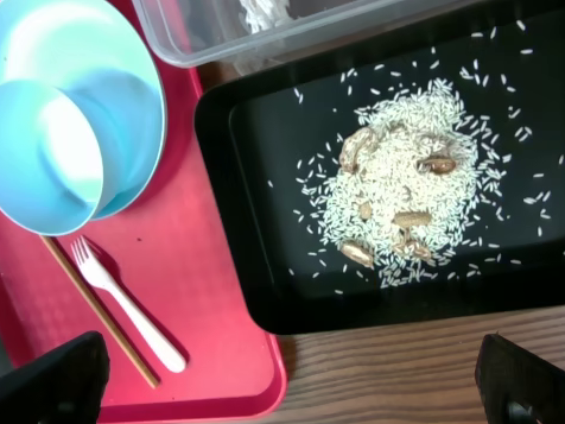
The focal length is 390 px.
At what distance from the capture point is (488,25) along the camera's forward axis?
23.8cm

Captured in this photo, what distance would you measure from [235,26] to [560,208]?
0.258m

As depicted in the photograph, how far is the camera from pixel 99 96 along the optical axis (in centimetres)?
31.6

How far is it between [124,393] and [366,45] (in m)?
0.397

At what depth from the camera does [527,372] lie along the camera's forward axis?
7.4 centimetres

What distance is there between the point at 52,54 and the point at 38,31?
0.060 ft

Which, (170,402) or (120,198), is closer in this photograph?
(120,198)

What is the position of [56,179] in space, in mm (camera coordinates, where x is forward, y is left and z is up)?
(345, 201, 28)

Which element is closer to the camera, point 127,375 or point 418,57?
point 418,57

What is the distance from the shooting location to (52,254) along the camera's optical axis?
36.9cm

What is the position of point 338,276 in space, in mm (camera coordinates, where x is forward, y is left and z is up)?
(307, -45, -51)

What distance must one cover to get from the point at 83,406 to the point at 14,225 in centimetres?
36.6

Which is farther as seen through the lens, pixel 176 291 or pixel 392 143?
pixel 176 291

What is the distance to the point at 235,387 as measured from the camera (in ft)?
1.184

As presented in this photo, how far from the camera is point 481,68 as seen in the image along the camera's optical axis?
24.6cm

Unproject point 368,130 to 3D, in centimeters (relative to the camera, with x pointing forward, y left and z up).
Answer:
(27.1, -6.1, 5.8)

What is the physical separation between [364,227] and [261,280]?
0.093 metres

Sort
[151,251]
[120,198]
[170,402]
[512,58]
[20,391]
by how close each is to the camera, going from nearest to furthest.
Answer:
[20,391] < [512,58] < [120,198] < [151,251] < [170,402]

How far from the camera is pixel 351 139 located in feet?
0.904

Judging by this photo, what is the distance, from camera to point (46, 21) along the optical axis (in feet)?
1.004

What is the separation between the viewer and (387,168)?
0.881 feet

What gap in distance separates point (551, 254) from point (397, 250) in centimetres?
10.6

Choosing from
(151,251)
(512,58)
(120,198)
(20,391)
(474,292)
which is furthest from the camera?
(151,251)
